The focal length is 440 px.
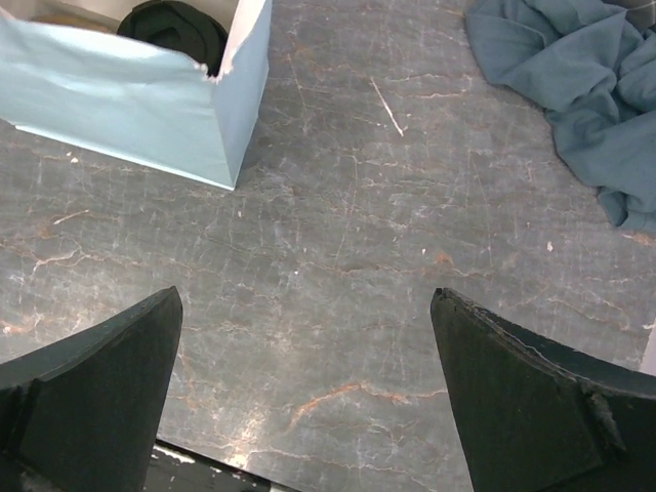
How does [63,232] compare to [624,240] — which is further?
[624,240]

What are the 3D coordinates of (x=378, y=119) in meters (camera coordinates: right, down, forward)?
(0.052, -0.131, 0.461)

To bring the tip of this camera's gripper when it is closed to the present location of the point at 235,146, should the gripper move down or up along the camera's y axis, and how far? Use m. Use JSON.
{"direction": "up", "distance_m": 0.096}

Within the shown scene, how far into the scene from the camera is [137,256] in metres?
0.411

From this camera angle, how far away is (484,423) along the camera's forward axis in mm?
107

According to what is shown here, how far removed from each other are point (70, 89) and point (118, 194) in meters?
0.199

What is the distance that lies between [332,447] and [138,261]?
0.850ft

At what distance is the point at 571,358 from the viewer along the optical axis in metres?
0.089

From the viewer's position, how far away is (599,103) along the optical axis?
1.523 feet

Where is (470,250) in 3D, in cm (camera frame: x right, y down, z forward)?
(15.0, 0.5, 47.1)

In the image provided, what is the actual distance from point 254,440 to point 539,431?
1.266 feet

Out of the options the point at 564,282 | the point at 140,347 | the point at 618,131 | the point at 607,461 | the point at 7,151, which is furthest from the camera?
the point at 564,282

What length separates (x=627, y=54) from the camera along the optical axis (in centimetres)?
47.1

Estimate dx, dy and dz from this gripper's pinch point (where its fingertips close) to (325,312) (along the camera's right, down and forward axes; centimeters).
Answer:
(0.5, 4.8, 29.0)

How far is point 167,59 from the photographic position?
0.584 ft

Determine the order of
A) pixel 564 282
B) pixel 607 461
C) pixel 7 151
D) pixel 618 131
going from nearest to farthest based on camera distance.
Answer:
pixel 607 461 < pixel 7 151 < pixel 618 131 < pixel 564 282

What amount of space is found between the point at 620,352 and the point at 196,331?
455 millimetres

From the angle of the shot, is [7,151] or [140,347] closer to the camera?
[140,347]

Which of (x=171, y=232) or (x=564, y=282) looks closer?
(x=171, y=232)

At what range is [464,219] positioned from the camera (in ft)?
1.547

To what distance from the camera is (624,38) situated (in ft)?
1.523

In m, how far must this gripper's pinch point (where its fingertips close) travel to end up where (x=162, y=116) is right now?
0.158

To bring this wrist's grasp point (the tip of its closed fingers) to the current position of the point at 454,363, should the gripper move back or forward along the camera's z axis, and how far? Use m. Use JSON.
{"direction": "back", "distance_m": 0.022}

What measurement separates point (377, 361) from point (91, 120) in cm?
32.8

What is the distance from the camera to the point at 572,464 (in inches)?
2.85

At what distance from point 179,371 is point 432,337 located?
25.1cm

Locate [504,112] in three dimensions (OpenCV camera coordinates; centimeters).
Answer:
(19.1, -14.5, 48.7)
